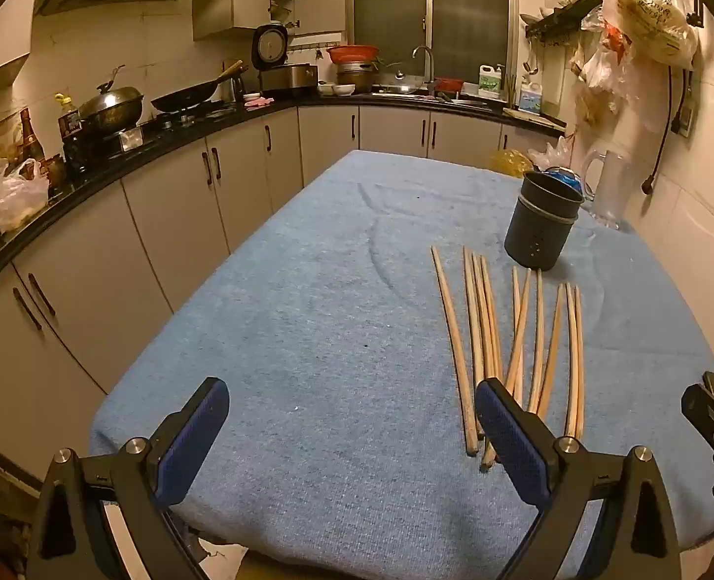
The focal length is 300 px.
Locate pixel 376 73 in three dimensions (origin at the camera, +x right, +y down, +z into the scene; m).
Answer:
(0.136, -1.422, 1.618)

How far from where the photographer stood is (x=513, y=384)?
0.200 meters

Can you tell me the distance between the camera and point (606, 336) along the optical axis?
23.9 centimetres

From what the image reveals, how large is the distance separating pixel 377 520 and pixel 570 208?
338 millimetres

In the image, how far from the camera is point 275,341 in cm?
23.6

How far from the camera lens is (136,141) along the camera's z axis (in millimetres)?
667

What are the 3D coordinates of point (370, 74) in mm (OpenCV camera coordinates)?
(86, -1352, 1546)

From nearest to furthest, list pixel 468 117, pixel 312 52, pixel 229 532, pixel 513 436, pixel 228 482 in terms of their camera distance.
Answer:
pixel 513 436
pixel 229 532
pixel 228 482
pixel 468 117
pixel 312 52

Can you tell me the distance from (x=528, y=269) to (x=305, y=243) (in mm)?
267

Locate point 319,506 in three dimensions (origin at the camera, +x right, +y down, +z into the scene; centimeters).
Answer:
(-2.1, 12.3, 13.9)

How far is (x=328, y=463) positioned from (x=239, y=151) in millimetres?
1262

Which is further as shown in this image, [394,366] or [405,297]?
[405,297]

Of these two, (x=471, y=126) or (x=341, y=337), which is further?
(x=471, y=126)

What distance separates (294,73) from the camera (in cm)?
129.4

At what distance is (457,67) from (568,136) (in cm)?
95.8

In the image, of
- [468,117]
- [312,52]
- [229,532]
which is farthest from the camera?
[312,52]

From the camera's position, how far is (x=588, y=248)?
1.236 ft

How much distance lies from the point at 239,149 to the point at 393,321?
116.7 centimetres

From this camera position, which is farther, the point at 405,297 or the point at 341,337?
the point at 405,297

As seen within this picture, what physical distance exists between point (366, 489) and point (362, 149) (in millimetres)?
1635

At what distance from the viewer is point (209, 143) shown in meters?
0.920

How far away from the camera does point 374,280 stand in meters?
0.298

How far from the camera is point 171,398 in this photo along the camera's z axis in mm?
186
